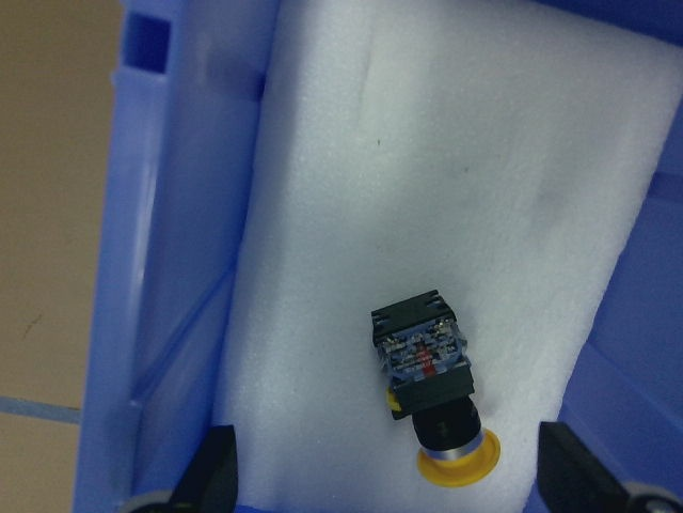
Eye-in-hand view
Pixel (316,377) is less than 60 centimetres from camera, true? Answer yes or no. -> Yes.
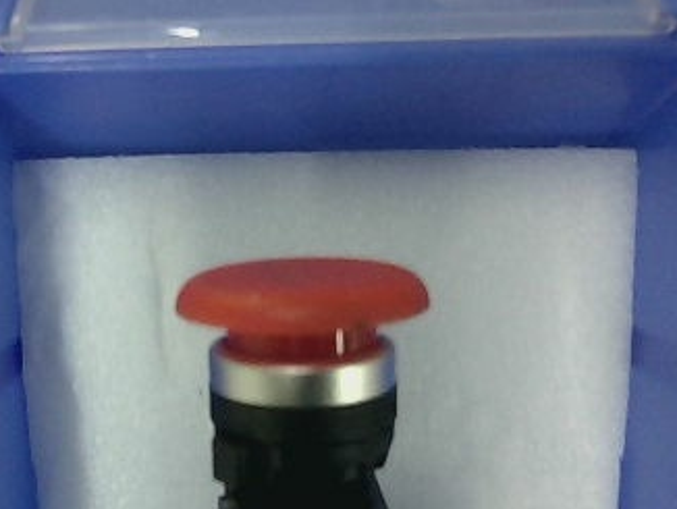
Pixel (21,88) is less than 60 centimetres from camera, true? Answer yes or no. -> Yes.
